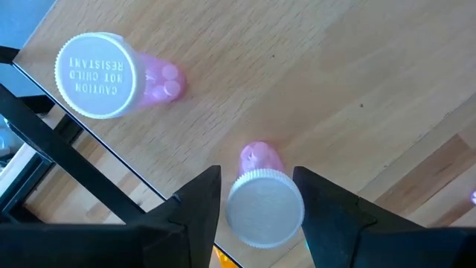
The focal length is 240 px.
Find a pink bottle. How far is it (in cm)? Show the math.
Pixel: (262, 201)
Endpoints: (226, 216), (291, 179)
Size in pixels = sqrt((291 - 226)**2 + (216 - 179)**2) = 75 px
True size ~ 2.4 cm
Distance = focal length * true size / size in pixels = 240 * 2.4 / 75 = 7.7 cm
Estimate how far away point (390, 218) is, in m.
0.06
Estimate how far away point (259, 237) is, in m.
0.08
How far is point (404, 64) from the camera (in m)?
0.13
